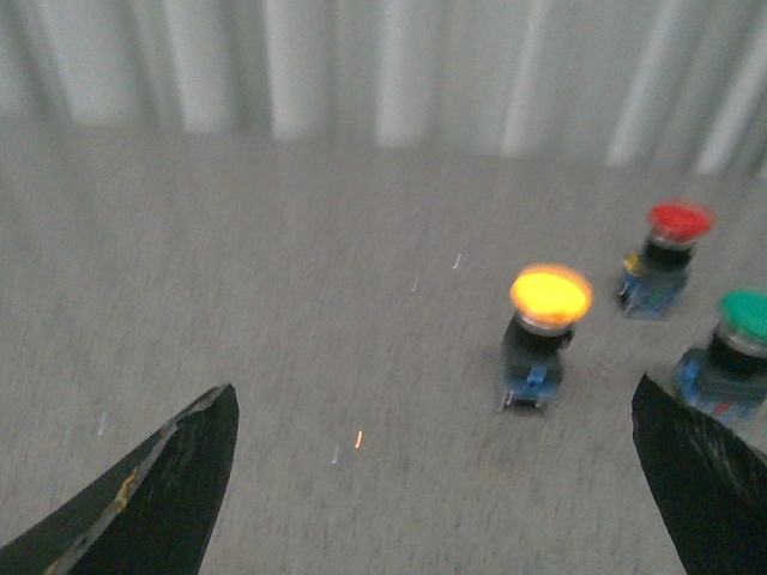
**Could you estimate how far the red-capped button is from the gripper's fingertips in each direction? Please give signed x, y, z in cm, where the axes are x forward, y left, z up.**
[20.9, -18.6, 7.0]

